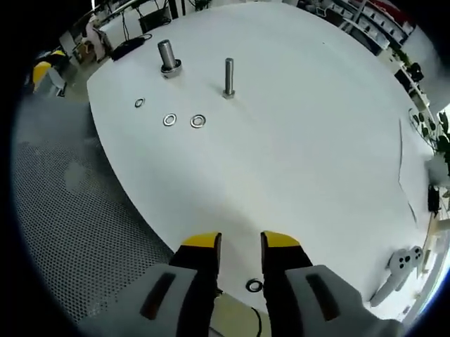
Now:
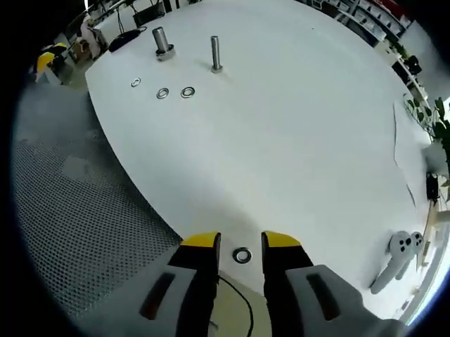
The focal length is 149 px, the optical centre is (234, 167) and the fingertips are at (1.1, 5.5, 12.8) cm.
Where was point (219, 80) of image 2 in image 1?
[231, 107]
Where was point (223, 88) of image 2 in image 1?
[236, 117]
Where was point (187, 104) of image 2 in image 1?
[197, 136]
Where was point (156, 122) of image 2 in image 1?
[163, 154]
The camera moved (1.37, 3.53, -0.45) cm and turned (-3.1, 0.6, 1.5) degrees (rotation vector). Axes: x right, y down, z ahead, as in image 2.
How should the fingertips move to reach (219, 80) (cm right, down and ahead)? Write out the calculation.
In image 1: (231, 107)
Lens distortion: too large to triangulate
Depth by eye ≈ 18.2 cm
Right of the camera ≈ -2.1 cm
Down from the camera ≈ -12.3 cm
From the fingertips = (right, down, depth) − fingertips = (-2.1, -12.3, 18.2) − (1.1, 5.5, 12.8) = (-3.2, -17.8, 5.4) cm
Between the fingers? no
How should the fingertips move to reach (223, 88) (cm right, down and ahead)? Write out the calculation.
In image 1: (236, 117)
Lens distortion: too large to triangulate
Depth by eye ≈ 17.8 cm
Right of the camera ≈ -1.5 cm
Down from the camera ≈ -10.7 cm
From the fingertips = (right, down, depth) − fingertips = (-1.5, -10.7, 17.8) − (1.1, 5.5, 12.8) = (-2.6, -16.2, 5.0) cm
Between the fingers? no
